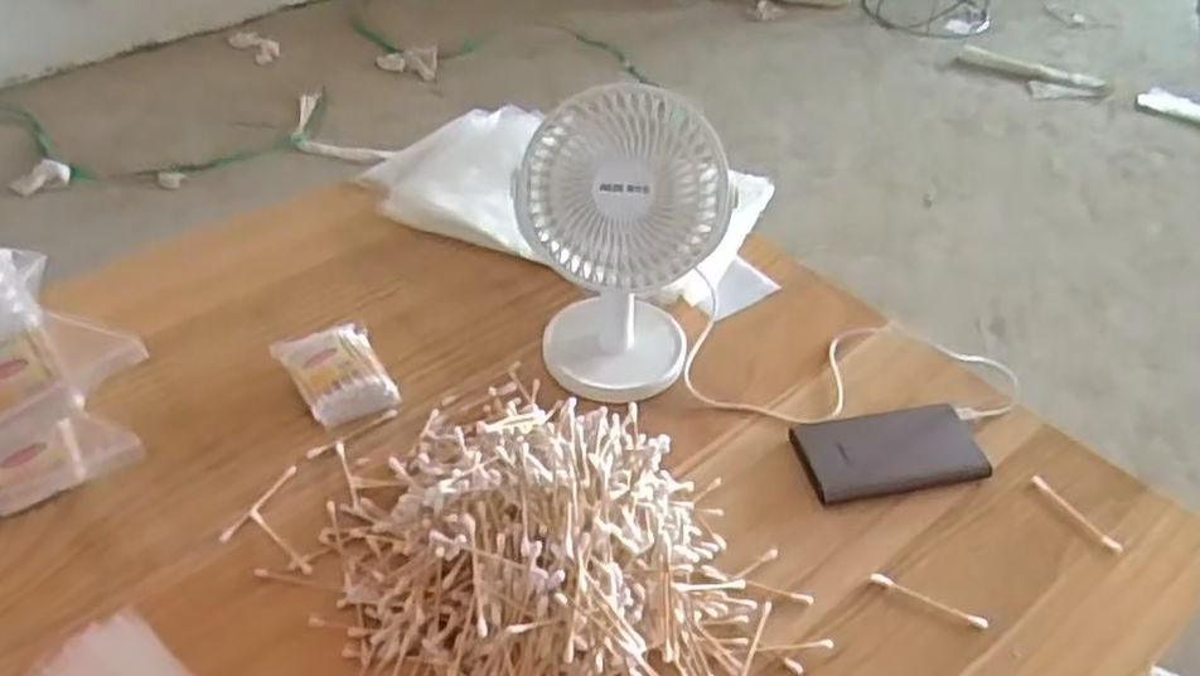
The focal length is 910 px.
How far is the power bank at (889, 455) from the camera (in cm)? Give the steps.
Edges: (802, 465), (974, 436)
Real size ≈ 12.8 cm
Size in pixels = sqrt((974 - 802)^2 + (465 - 436)^2) = 174 px
Depth = focal length * real size / size in pixels = 910 * 12.8 / 174 = 66.9 cm
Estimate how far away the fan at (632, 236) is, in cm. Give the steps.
Edges: (624, 81), (624, 403)
Real size ≈ 23.8 cm
Size in pixels = 403 - 81 = 322 px
Depth = focal length * real size / size in pixels = 910 * 23.8 / 322 = 67.3 cm
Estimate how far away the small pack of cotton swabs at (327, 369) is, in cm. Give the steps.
Edges: (313, 333), (360, 419)
Real size ≈ 7.4 cm
Size in pixels = sqrt((360 - 313)^2 + (419 - 333)^2) = 98 px
Depth = focal length * real size / size in pixels = 910 * 7.4 / 98 = 68.7 cm
